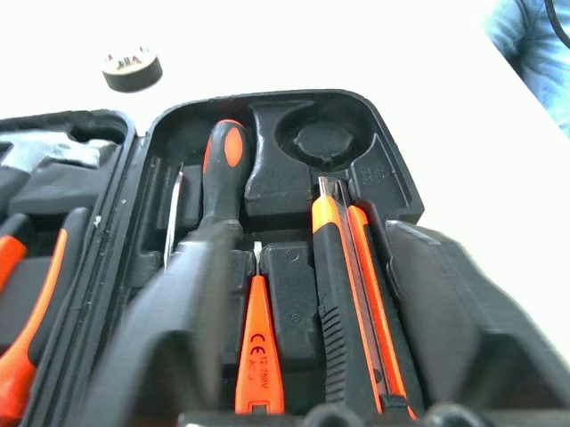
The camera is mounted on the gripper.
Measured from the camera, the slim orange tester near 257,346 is 5in away.
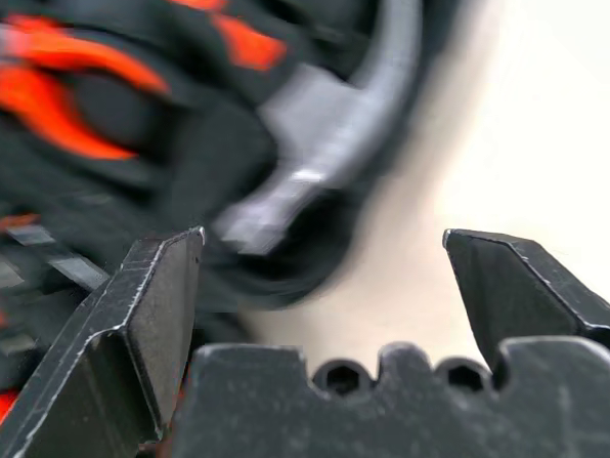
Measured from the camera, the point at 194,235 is 4in away.
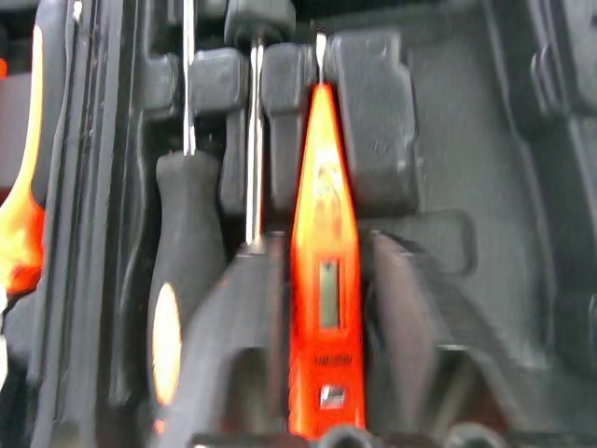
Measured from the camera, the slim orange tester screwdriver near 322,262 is 3in away.
